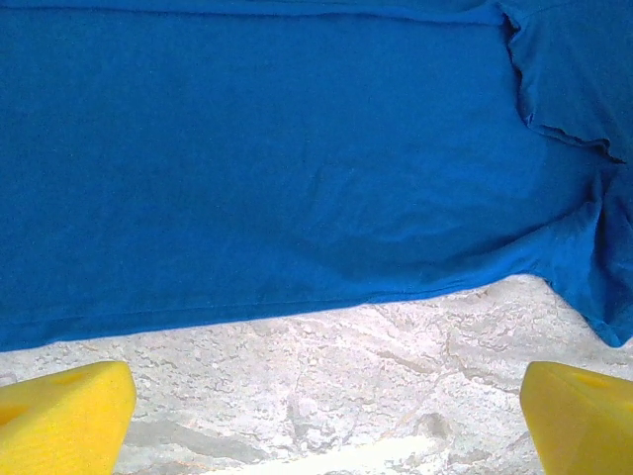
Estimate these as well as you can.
closer to camera: the spot at column 25, row 325 or the spot at column 154, row 111?

The spot at column 25, row 325.

Report the depth value at the spot at column 10, row 185. (Unit: centimetres)

20.8 centimeters.

Which is farther out, the spot at column 230, row 228 or the spot at column 408, row 241?

The spot at column 408, row 241.

Range to the spot at column 163, row 204? (Unit: centimetres)

23.2 centimeters.

